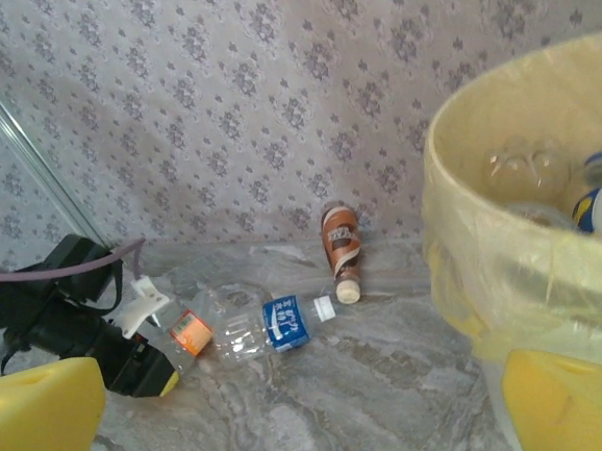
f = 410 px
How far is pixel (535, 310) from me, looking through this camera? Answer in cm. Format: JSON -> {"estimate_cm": 20}
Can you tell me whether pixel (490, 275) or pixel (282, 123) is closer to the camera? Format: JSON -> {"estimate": "pixel (490, 275)"}
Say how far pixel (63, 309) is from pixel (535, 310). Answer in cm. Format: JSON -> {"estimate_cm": 45}
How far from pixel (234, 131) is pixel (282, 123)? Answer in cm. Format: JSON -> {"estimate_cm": 9}
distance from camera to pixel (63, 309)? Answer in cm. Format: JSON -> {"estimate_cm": 44}
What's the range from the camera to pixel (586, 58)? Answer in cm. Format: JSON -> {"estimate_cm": 32}
